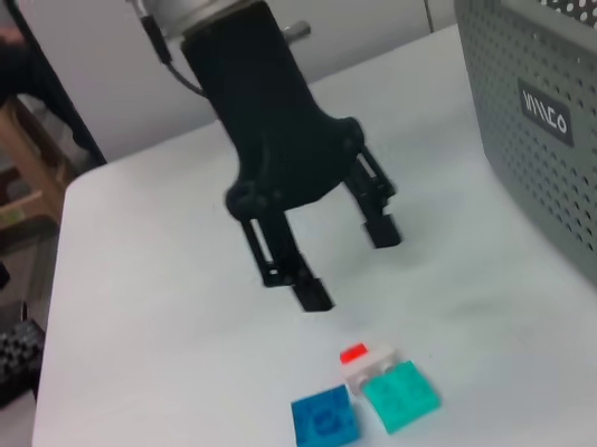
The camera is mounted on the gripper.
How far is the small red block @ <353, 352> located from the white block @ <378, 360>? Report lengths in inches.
0.7 in
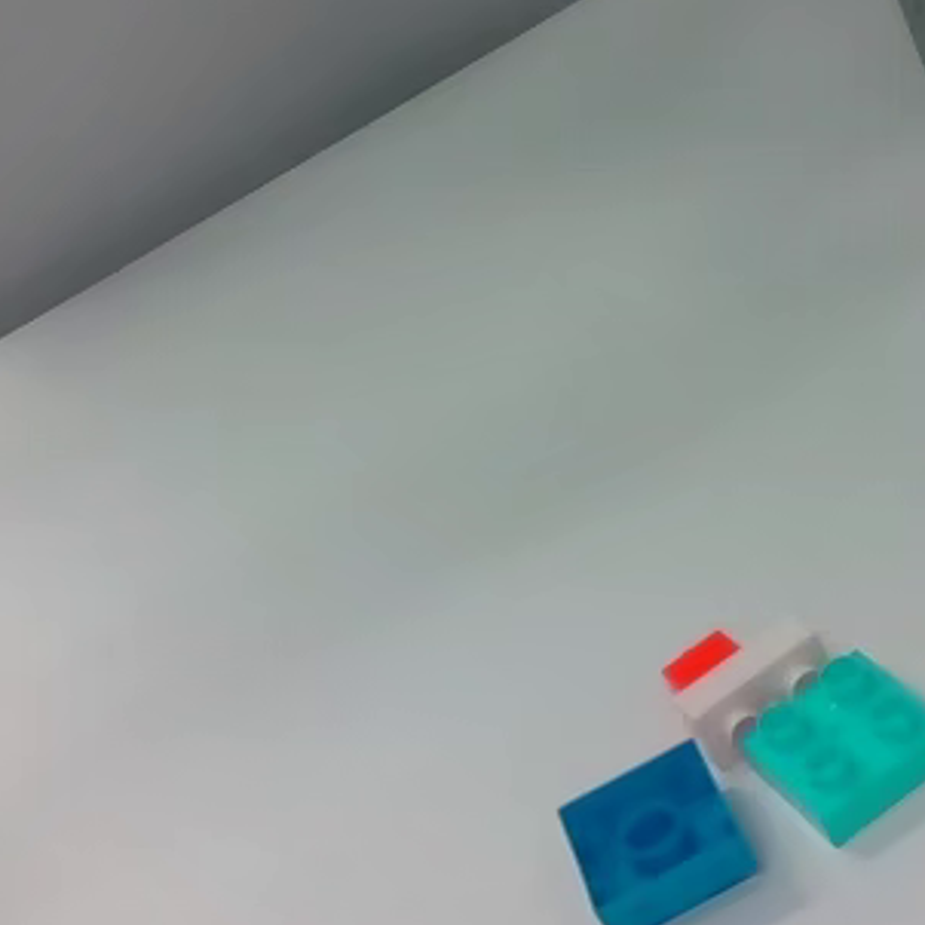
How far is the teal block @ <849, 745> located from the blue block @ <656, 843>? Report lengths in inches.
1.6 in
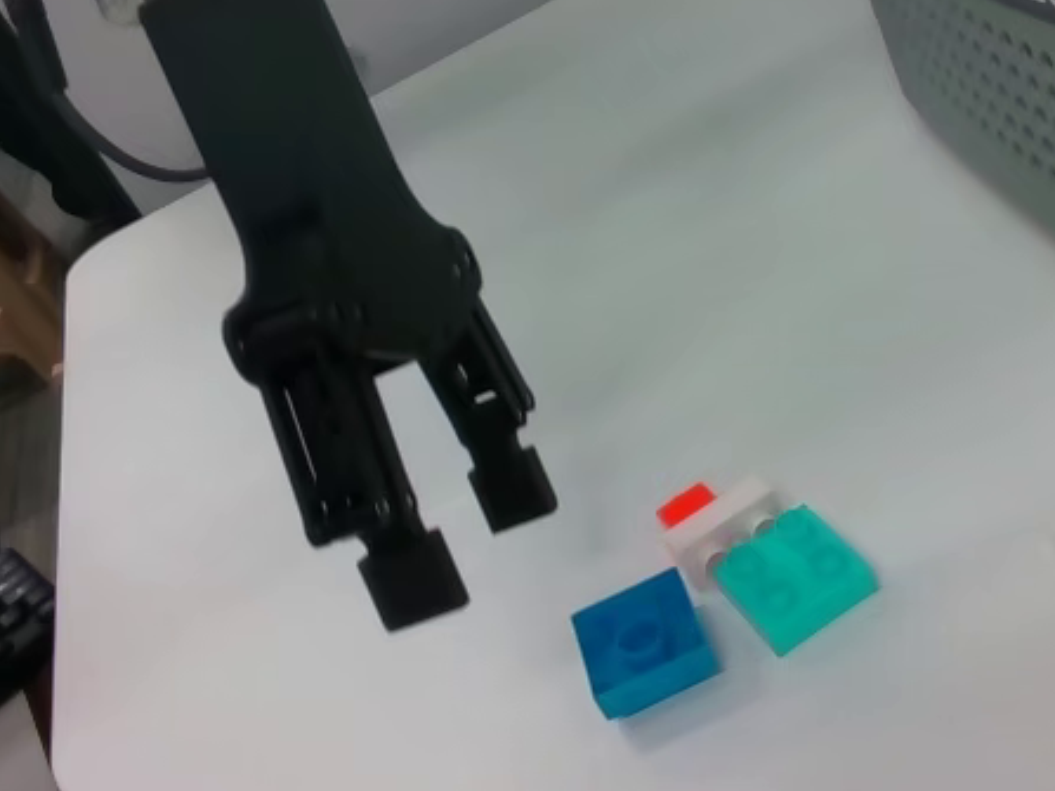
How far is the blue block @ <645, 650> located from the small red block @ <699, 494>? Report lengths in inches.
2.0 in
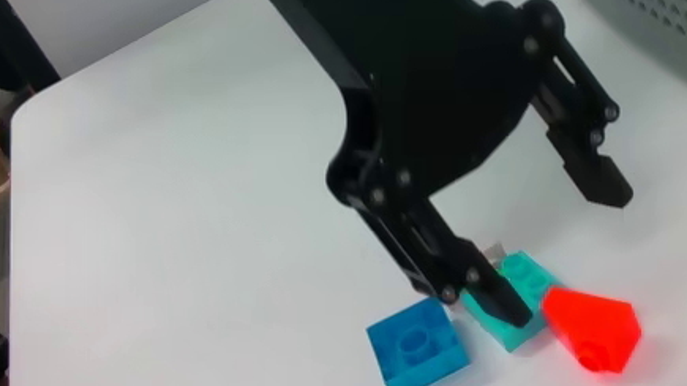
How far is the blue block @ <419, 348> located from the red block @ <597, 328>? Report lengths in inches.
2.7 in
